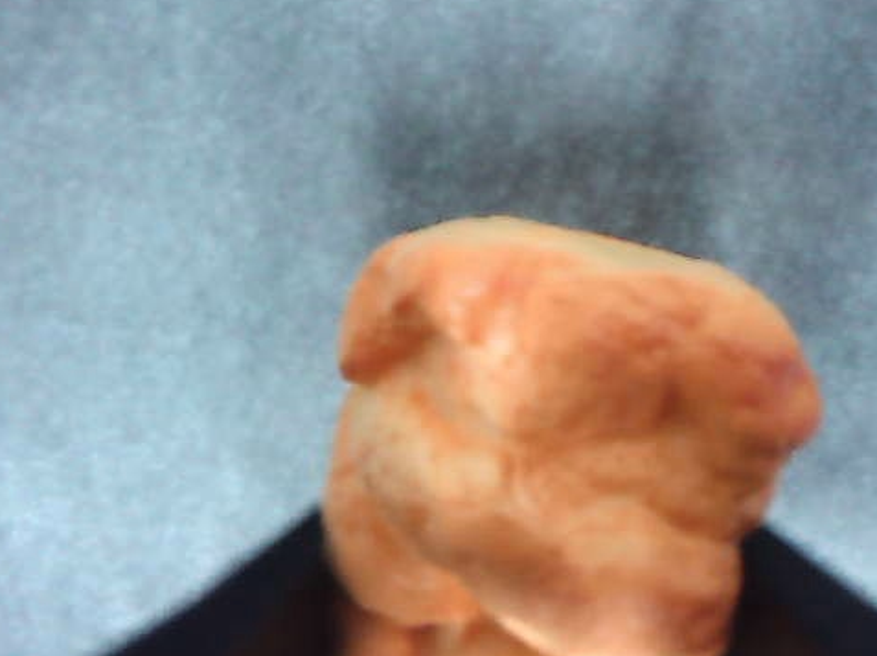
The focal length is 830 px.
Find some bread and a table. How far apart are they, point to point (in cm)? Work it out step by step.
Bread: at (556, 458), depth ≈ 7.6 cm
Table: at (105, 237), depth ≈ 13.5 cm
Difference across the image ≈ 7.5 cm
Depth difference = 13.5 - 7.6 = 5.9 cm
Total distance = √(difference across the image² + depth difference²) = √(7.5² + 5.9²) = 9.5 cm
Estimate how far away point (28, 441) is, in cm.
14.7
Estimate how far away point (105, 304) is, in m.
0.138
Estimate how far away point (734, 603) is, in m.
0.082
